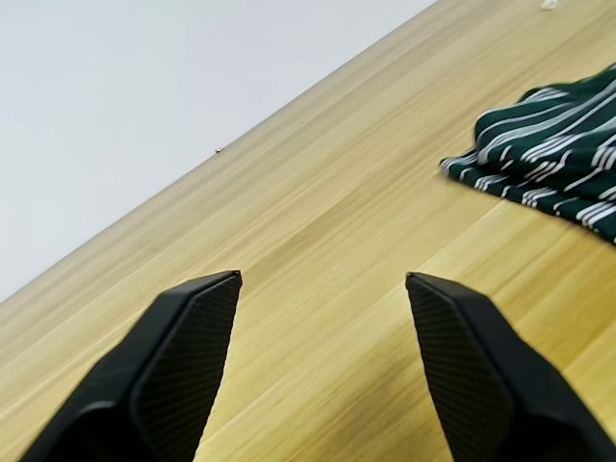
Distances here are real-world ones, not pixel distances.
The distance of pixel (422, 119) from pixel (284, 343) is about 30.2cm.
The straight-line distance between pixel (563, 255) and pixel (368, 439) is 14.1cm.
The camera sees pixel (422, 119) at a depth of 34.6cm.
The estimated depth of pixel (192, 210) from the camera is 48.1cm.
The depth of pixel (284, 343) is 19.9cm.
